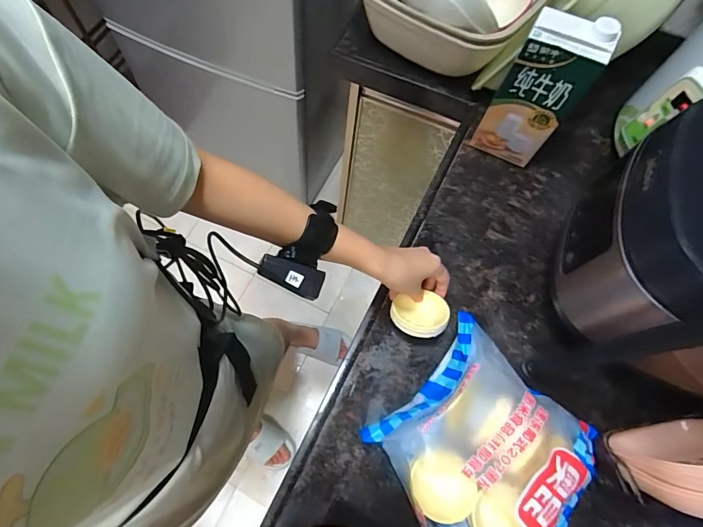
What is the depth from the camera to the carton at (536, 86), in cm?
53.4
